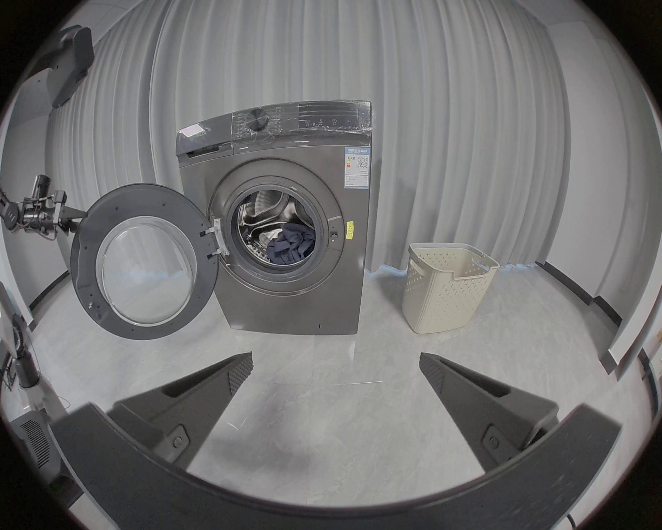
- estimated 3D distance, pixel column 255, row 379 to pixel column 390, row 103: 144.0 cm
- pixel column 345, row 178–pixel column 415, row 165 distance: 75.2 cm
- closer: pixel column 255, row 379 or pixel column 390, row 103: pixel column 255, row 379
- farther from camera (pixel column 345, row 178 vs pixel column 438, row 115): pixel column 438, row 115
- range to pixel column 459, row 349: 65.3 cm
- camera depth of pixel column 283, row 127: 38.4 cm
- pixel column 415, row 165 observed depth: 92.9 cm
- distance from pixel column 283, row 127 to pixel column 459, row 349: 105.0 cm
